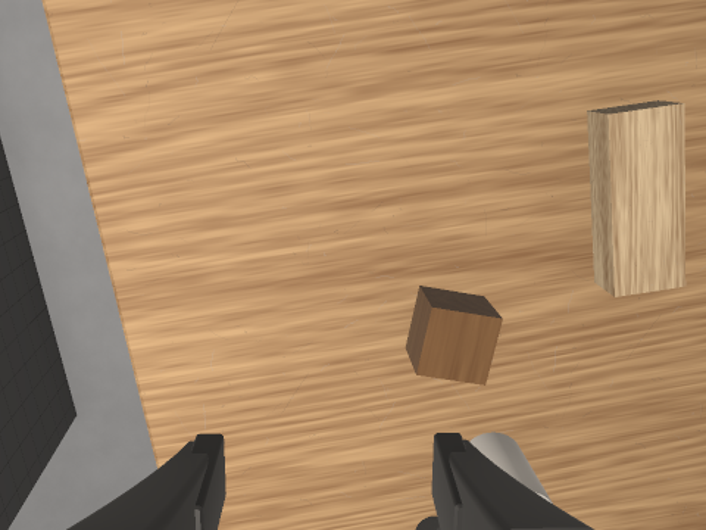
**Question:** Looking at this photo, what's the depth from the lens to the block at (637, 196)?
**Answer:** approx. 364 mm

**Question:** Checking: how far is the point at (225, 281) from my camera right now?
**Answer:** approx. 386 mm

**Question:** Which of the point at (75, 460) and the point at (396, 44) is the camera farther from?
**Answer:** the point at (75, 460)

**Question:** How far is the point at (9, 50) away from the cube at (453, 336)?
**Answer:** approx. 955 mm

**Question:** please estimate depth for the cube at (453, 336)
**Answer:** approx. 365 mm

